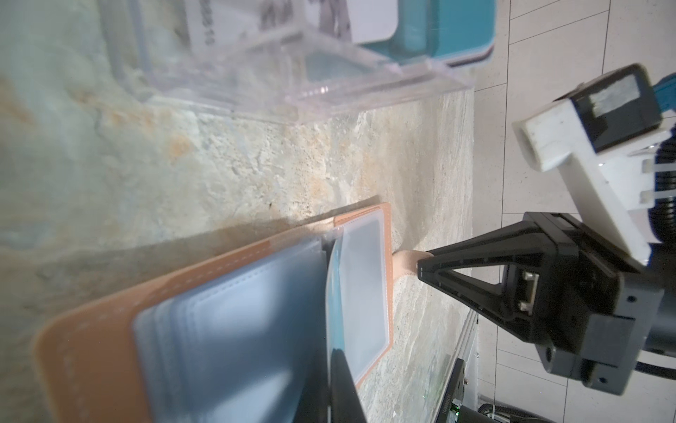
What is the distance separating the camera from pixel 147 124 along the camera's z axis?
6.1 cm

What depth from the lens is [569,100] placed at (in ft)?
0.422

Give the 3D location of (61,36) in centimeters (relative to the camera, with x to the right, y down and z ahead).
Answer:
(-5.6, -3.7, 5.0)

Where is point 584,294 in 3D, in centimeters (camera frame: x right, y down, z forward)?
(13.9, 3.5, 12.6)

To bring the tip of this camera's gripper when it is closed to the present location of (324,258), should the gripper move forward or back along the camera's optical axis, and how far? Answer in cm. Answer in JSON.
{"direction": "forward", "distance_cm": 2.0}

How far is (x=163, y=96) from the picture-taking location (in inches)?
2.50

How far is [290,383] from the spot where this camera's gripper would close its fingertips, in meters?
0.016

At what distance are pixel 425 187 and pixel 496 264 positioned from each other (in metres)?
0.098

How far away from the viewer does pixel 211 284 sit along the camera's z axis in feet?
0.233

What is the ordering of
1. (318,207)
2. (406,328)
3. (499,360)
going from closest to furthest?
(318,207) < (406,328) < (499,360)

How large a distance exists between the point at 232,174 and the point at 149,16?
42mm

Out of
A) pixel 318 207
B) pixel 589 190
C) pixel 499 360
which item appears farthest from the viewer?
pixel 499 360

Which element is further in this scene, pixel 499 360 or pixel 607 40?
pixel 499 360

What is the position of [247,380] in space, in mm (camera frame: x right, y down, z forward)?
(-27, 50, 80)

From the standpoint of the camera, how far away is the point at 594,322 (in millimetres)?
117

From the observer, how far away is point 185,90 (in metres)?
0.067

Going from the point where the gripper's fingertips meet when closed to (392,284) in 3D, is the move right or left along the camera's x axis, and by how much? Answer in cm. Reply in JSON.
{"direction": "right", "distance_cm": 5.0}

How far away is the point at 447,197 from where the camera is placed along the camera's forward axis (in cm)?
29.7

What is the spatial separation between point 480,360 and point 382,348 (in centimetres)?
64.7

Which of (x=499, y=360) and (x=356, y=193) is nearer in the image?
(x=356, y=193)

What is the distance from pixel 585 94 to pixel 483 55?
12.1 cm

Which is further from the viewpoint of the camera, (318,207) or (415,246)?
(415,246)

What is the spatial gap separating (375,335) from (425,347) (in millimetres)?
138

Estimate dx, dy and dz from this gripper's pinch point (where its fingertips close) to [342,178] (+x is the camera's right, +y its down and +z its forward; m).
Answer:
(0.009, -0.073, 0.033)

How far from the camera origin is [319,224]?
11.4 cm

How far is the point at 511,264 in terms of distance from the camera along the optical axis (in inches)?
5.79

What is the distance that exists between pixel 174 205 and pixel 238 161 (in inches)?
0.94
